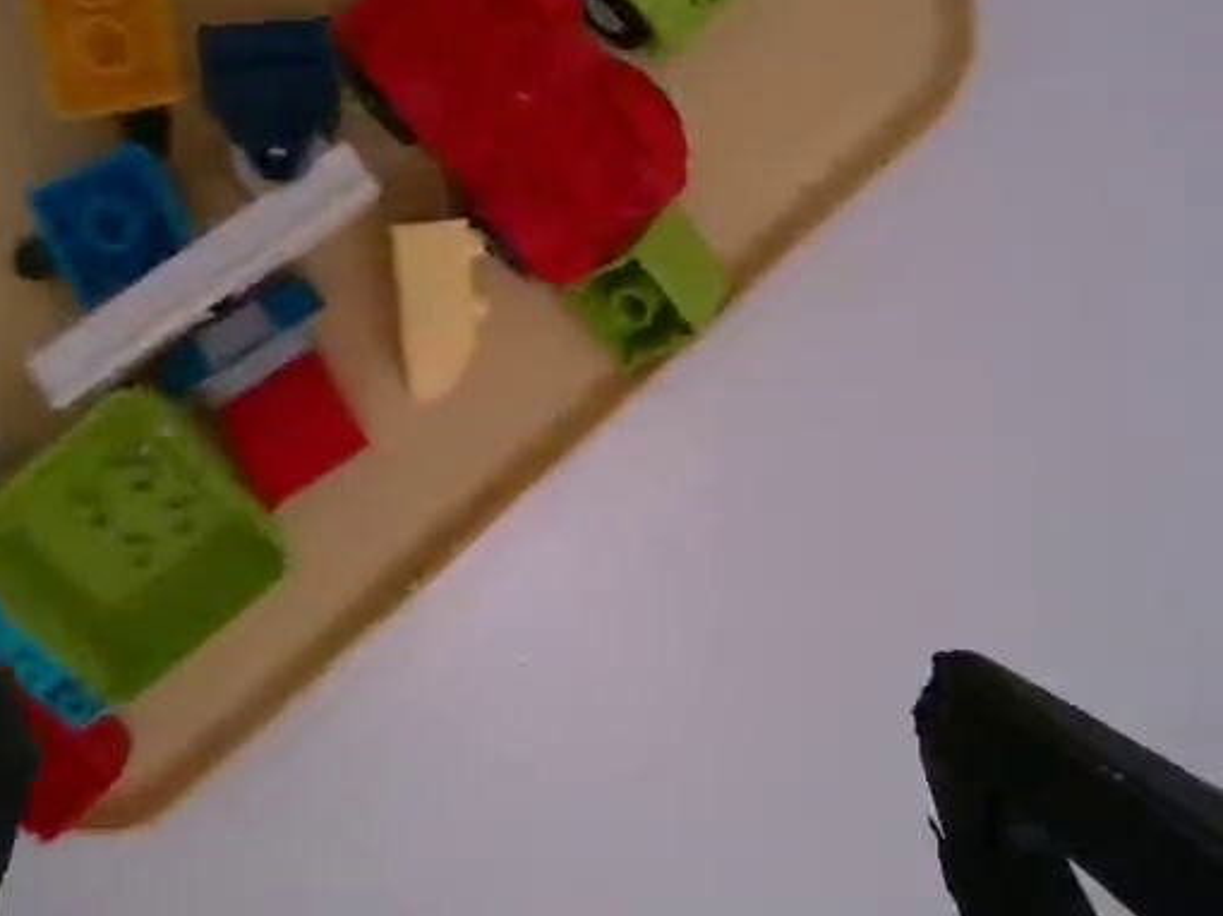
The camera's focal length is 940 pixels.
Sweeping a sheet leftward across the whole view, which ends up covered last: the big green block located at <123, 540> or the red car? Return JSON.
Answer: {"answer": "the big green block"}
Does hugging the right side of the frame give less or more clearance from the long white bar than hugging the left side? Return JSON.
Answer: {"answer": "more"}
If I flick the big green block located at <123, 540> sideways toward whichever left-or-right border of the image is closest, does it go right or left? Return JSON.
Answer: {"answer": "left"}
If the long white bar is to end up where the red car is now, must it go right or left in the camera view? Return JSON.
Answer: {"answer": "right"}
